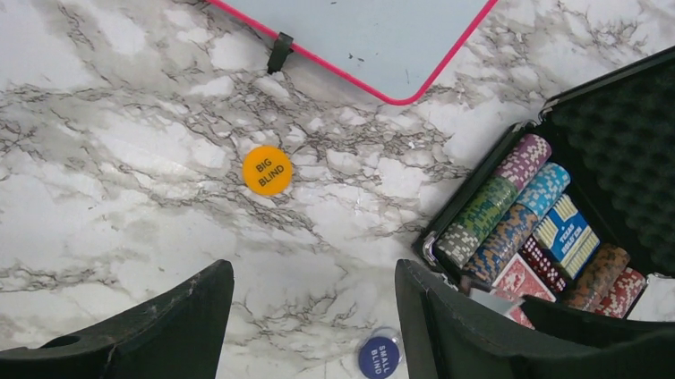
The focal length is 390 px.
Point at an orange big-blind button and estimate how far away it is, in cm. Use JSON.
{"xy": [266, 167], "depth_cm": 38.0}
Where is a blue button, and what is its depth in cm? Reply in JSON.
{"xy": [377, 357], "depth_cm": 42.1}
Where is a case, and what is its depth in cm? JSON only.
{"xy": [625, 127], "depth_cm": 40.4}
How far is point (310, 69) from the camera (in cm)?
39.3
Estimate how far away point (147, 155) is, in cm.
34.9
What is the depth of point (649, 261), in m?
0.504
